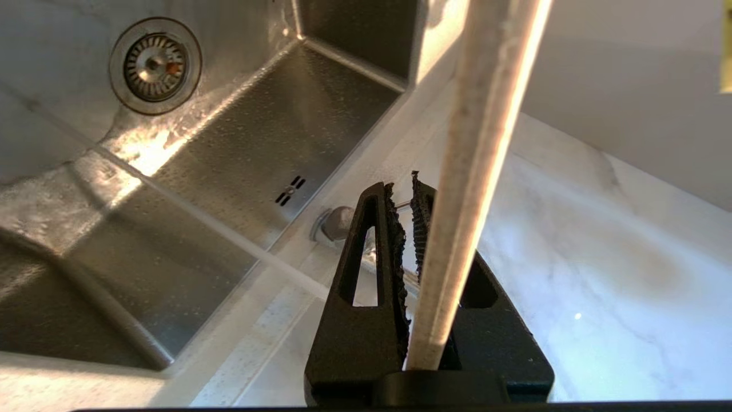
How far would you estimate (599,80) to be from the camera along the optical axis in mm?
569

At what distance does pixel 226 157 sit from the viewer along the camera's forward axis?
1.669 feet

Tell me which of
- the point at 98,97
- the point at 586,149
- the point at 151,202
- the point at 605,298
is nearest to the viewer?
the point at 98,97

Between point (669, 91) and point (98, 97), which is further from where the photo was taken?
point (669, 91)

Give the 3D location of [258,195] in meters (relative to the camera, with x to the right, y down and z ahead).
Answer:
(-0.141, -0.015, 0.487)

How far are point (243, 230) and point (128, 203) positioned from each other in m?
0.15

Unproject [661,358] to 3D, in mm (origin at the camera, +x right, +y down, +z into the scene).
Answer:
(405, 206, 494)

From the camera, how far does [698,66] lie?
0.48 metres

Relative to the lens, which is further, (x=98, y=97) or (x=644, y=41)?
(x=644, y=41)

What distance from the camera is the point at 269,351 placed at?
1.613ft

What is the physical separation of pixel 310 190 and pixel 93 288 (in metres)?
0.28

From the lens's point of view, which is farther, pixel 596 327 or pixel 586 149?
pixel 586 149

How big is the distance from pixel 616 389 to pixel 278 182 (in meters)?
0.53

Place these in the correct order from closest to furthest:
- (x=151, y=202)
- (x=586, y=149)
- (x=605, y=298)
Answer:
(x=151, y=202) → (x=605, y=298) → (x=586, y=149)

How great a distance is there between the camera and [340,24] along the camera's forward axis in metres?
0.55

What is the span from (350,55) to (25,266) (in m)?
0.50

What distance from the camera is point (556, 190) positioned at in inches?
24.28

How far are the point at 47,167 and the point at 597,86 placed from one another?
73.9 cm

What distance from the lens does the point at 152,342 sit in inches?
15.82

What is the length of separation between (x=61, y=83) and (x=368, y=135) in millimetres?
350

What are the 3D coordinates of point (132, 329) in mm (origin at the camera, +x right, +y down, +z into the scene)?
(-257, 135, 406)

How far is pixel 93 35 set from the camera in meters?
0.35

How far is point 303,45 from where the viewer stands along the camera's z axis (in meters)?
0.60
